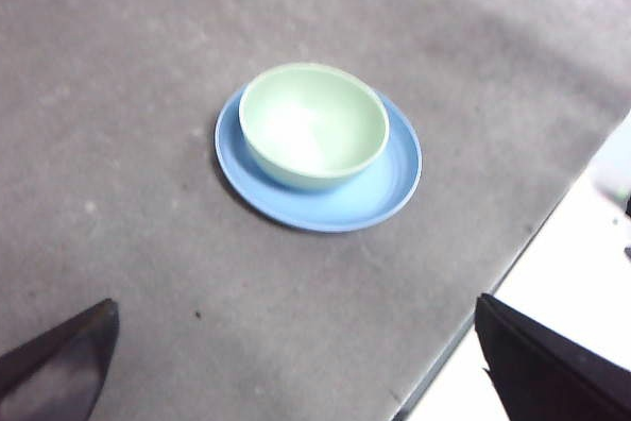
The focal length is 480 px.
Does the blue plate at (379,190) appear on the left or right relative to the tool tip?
Confirmed: right.

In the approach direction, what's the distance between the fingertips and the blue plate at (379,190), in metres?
The blue plate at (379,190) is 0.326m ahead.

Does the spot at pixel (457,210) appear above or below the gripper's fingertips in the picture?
The spot at pixel (457,210) appears above the gripper's fingertips in the picture.

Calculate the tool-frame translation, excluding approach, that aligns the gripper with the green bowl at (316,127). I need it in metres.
The alignment correction needed for the green bowl at (316,127) in the tool frame is 0.017m right and 0.040m down.

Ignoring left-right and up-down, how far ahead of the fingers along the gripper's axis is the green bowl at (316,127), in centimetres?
Roughly 39.3cm ahead of the tips.

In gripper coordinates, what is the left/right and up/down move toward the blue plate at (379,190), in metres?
To center the blue plate at (379,190) on the tool axis, the gripper moves 0.076m right and 0.087m down.

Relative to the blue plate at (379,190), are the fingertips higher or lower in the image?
In the image, the fingertips appear lower than the blue plate at (379,190).

